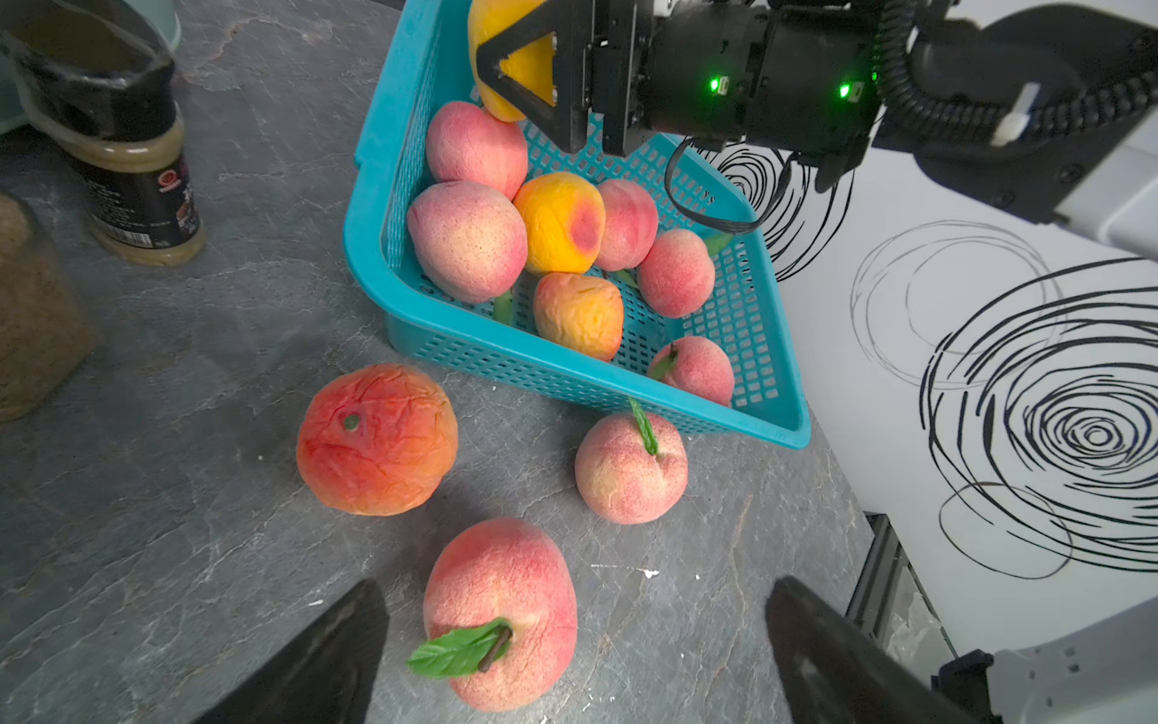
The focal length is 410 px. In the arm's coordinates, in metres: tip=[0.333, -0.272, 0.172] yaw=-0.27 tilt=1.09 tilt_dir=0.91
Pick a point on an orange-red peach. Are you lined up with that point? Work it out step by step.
Orange-red peach: at (376, 439)
Where the gripper would land if it went straight down: (390, 597)
Gap right in the image ≈ -0.033 m
Gap up in the image ≈ 0.056 m
Image right, in the arm's axes = (cos(yaw), sin(yaw)) = (cos(-0.27), sin(-0.27)) = (0.964, -0.267)
Image up, in the arm's axes = (-sin(yaw), cos(yaw)) = (0.267, 0.964)
Move = gap right × image right + gap up × image up = -0.033 × (0.964, -0.267) + 0.056 × (0.267, 0.964) = (-0.017, 0.063) m
New position = tip + move = (0.333, -0.272) + (-0.017, 0.063) = (0.316, -0.209) m
Length of the move = √((-0.017)² + 0.063²) = 0.065 m
Lined up (within 0.02 m)? 0.065 ≥ 0.02, so no
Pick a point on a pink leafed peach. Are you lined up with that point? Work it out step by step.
Pink leafed peach: at (501, 614)
Where the gripper would land if it went straight down: (390, 597)
Gap right in the image ≈ 0.035 m
Gap up in the image ≈ -0.007 m
Image right, in the arm's axes = (cos(yaw), sin(yaw)) = (cos(-0.27), sin(-0.27)) = (0.964, -0.267)
Image up, in the arm's axes = (-sin(yaw), cos(yaw)) = (0.267, 0.964)
Move = gap right × image right + gap up × image up = 0.035 × (0.964, -0.267) + (-0.007) × (0.267, 0.964) = (0.032, -0.016) m
New position = tip + move = (0.333, -0.272) + (0.032, -0.016) = (0.365, -0.288) m
Length of the move = √(0.032² + (-0.016)²) = 0.036 m
Lined up (within 0.02 m)? 0.036 ≥ 0.02, so no
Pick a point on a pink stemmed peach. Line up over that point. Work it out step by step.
Pink stemmed peach: at (629, 466)
Where the gripper would land if it went straight down: (390, 597)
Gap right in the image ≈ 0.115 m
Gap up in the image ≈ 0.068 m
Image right, in the arm's axes = (cos(yaw), sin(yaw)) = (cos(-0.27), sin(-0.27)) = (0.964, -0.267)
Image up, in the arm's axes = (-sin(yaw), cos(yaw)) = (0.267, 0.964)
Move = gap right × image right + gap up × image up = 0.115 × (0.964, -0.267) + 0.068 × (0.267, 0.964) = (0.129, 0.035) m
New position = tip + move = (0.333, -0.272) + (0.129, 0.035) = (0.462, -0.237) m
Length of the move = √(0.129² + 0.035²) = 0.134 m
Lined up to begin with (within 0.02 m)? 0.134 ≥ 0.02, so no
